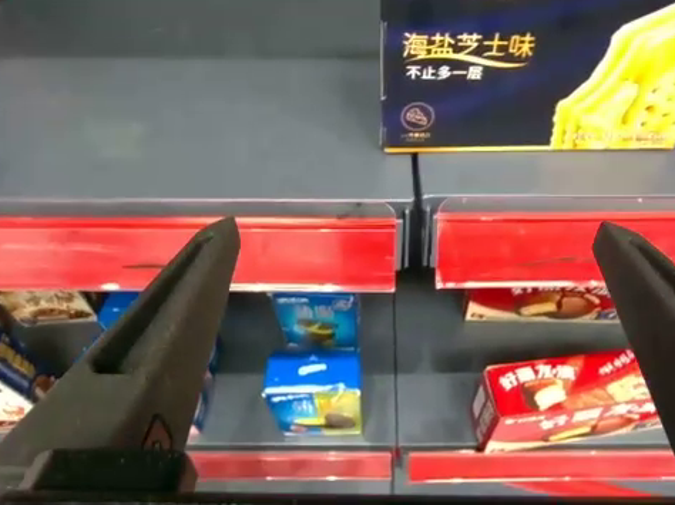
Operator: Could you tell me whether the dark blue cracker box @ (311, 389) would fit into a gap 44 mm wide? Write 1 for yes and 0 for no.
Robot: 0
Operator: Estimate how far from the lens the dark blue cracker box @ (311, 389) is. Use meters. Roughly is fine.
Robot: 0.46 m.
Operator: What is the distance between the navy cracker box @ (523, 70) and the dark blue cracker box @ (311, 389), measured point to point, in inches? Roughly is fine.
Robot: 14 in.
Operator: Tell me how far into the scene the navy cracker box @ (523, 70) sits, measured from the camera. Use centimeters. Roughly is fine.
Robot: 22 cm.
